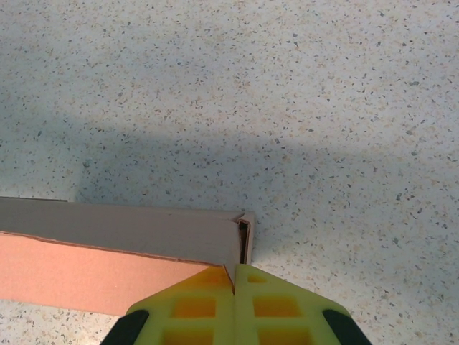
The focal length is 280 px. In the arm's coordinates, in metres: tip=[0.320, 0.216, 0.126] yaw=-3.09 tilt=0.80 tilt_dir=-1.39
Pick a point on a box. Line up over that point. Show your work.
Box: at (72, 255)
Spot straight below the gripper: (255, 275)
Offset right in the image ≈ -0.055 m
Offset up in the image ≈ 0.008 m
Image right, in the arm's axes = (cos(yaw), sin(yaw)) = (cos(-3.09), sin(-3.09)) = (-0.999, -0.052)
Image up, in the arm's axes = (-sin(yaw), cos(yaw)) = (0.052, -0.999)
Move = offset right × image right + offset up × image up = -0.055 × (-0.999, -0.052) + 0.008 × (0.052, -0.999) = (0.055, -0.005) m
Target = tip + move = (0.320, 0.216) + (0.055, -0.005) = (0.375, 0.211) m
Length of the move = √(0.055² + (-0.005)²) = 0.055 m
Lined up before the move (within 0.02 m)? 0.055 ≥ 0.02, so no
